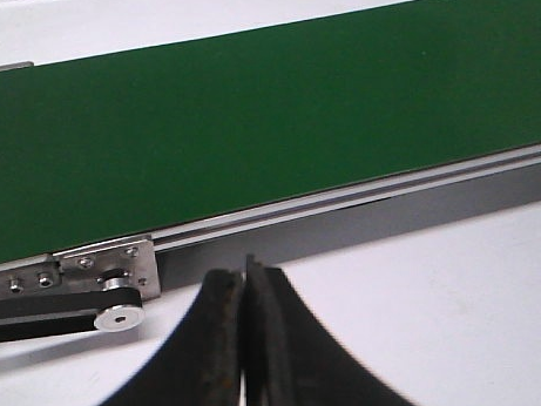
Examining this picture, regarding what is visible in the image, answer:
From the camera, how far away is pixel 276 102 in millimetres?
368

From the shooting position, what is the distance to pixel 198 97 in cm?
36.8

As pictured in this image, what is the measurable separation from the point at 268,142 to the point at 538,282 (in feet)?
0.638

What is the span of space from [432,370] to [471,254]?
0.284 ft

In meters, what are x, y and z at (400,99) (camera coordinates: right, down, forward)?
(0.084, -0.067, 0.373)

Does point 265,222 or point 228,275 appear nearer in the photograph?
point 228,275

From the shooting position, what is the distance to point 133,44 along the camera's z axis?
1.647ft

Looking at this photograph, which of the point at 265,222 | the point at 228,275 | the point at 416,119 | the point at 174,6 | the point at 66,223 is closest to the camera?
the point at 228,275

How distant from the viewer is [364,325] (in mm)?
358

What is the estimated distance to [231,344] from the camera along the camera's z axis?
9.0 cm

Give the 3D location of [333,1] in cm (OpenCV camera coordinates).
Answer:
(6.1, -19.3, 54.8)

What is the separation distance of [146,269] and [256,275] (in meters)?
0.225

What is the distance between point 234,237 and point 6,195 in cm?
14.6

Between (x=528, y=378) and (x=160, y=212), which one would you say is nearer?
(x=160, y=212)

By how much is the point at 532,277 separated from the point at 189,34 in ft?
1.112

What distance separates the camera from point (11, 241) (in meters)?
0.302

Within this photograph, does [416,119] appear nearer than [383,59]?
Yes

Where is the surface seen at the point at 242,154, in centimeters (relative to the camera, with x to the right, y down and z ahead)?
(-1.7, -2.9, 34.2)

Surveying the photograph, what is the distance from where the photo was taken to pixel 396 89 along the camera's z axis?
0.378 m

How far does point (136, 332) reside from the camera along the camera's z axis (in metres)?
0.350

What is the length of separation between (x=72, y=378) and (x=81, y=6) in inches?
13.90

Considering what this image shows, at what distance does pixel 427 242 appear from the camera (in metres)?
0.394

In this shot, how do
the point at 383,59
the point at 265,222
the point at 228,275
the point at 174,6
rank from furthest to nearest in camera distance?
the point at 174,6 → the point at 383,59 → the point at 265,222 → the point at 228,275
